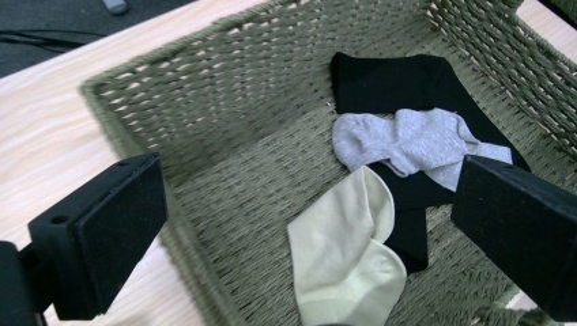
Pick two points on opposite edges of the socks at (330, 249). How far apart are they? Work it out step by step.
Physical size ≈ 7.7 cm
Opposite edges: (291, 254), (385, 244)
Size in pixels = √((385 − 291)² + (254 − 244)²) = 95 px
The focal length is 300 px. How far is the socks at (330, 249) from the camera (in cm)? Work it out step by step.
Depth = focal length × physical size ÷ size in pixels = 300 × 7.7 ÷ 95 = 24.3 cm
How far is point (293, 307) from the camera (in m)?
0.244
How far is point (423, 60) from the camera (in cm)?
34.7
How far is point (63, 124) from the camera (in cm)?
29.6
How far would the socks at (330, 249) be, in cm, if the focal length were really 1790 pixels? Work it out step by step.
Depth = focal length × physical size ÷ size in pixels = 1790 × 7.7 ÷ 95 = 145.1 cm
